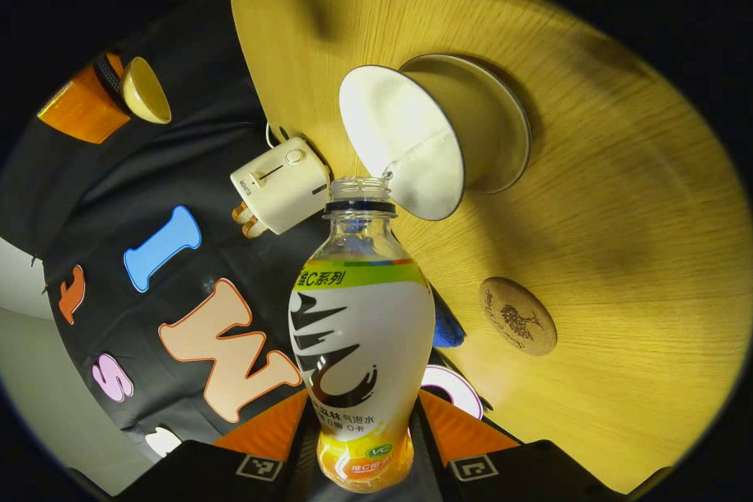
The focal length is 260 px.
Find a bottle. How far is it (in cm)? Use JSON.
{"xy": [361, 297], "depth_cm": 8.2}
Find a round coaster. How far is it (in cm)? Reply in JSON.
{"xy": [529, 340], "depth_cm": 22.2}
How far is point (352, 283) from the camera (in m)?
0.084
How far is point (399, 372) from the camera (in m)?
0.085
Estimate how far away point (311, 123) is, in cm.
33.4
